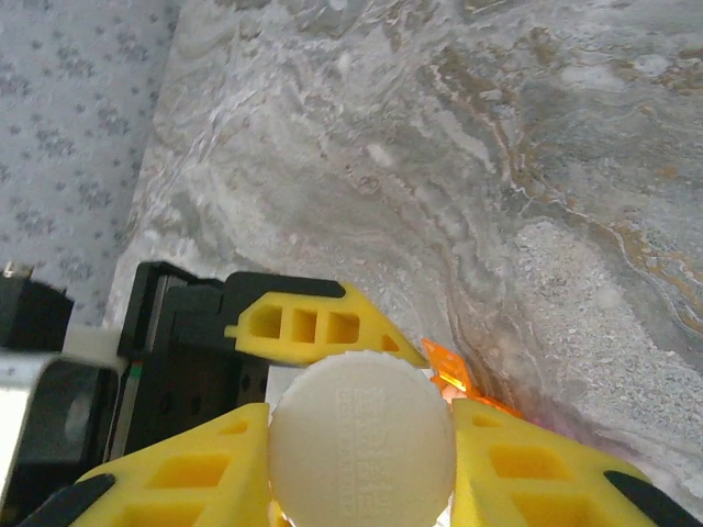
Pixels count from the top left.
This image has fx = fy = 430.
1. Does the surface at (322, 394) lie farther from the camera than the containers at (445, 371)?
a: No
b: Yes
a
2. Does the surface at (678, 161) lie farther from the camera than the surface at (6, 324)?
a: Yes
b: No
a
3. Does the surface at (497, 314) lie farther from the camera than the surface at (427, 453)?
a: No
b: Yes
b
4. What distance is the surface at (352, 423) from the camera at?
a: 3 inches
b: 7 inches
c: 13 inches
a
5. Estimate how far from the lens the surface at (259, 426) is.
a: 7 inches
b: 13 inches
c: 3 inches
c
